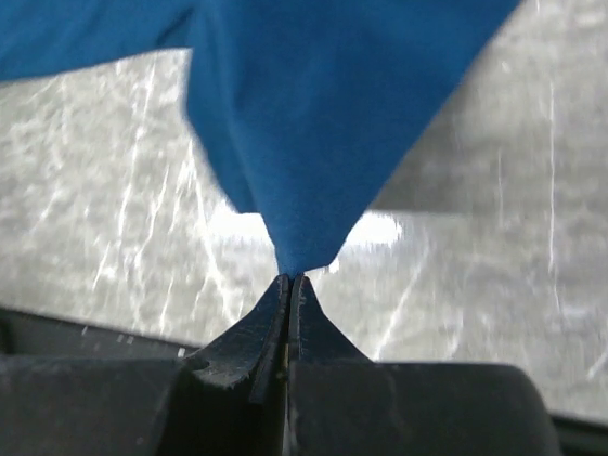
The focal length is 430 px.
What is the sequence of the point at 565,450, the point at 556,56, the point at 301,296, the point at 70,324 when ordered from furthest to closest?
the point at 70,324
the point at 565,450
the point at 556,56
the point at 301,296

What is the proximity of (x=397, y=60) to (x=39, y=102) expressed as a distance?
0.277 m

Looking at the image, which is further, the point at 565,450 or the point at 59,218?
the point at 59,218

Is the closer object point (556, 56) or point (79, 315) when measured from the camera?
point (556, 56)

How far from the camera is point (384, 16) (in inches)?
8.05

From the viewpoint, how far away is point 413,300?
0.793 feet

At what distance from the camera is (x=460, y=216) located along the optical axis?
22.1 cm

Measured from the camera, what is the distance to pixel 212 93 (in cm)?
25.6

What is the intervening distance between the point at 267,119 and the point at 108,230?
0.174 meters

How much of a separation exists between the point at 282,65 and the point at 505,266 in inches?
6.21

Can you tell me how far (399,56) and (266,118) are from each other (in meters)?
0.075

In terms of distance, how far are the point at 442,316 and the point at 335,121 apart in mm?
123

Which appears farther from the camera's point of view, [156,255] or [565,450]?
[156,255]

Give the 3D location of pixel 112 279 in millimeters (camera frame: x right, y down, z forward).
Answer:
(-154, 42, 341)

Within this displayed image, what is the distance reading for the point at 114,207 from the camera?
1.052 ft

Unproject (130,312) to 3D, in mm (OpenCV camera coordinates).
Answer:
(-139, 68, 340)

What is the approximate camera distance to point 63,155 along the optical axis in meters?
0.330

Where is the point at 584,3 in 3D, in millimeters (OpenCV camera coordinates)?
(120, -96, 181)

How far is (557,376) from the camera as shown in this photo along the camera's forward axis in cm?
21.9

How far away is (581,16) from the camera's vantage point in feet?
0.598

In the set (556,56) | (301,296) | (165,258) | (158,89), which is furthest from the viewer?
(165,258)

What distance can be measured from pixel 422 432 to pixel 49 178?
383 millimetres

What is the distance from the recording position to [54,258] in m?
0.364
